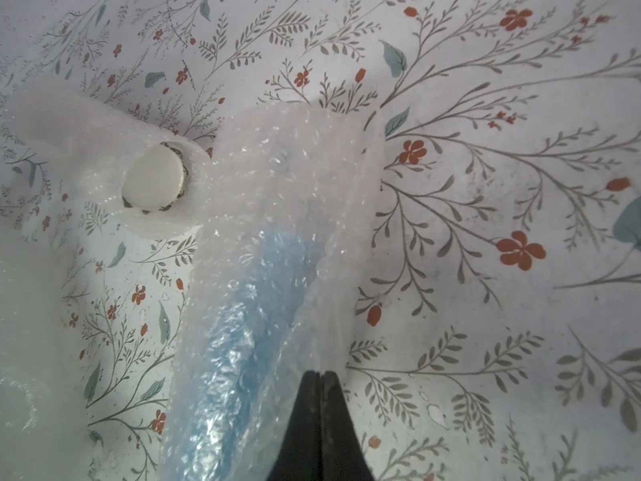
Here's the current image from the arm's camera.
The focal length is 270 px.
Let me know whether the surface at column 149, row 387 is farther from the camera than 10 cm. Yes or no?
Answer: Yes
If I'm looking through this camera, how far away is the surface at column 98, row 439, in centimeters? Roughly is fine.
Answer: 22 cm
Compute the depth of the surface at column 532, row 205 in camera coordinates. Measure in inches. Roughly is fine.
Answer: 5 in
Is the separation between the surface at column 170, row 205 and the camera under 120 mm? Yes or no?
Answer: No
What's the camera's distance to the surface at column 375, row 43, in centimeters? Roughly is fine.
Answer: 19 cm
